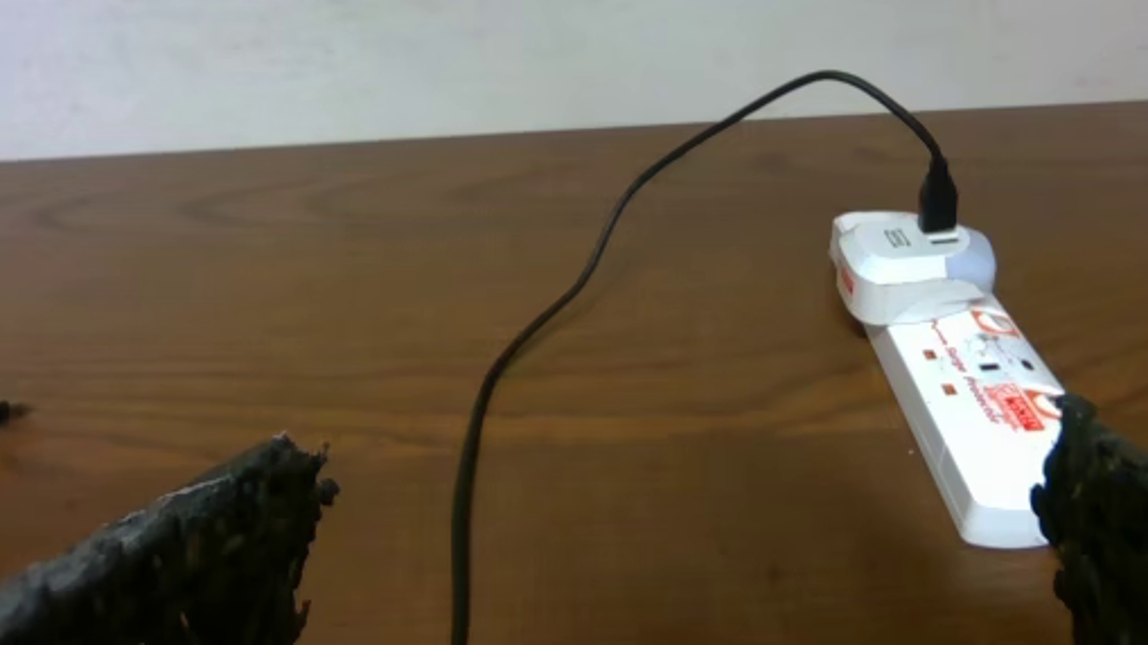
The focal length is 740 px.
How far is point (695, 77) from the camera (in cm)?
61.0
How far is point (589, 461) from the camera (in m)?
0.314
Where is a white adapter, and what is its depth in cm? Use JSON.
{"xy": [970, 377], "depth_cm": 31.1}
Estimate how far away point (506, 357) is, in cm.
37.5
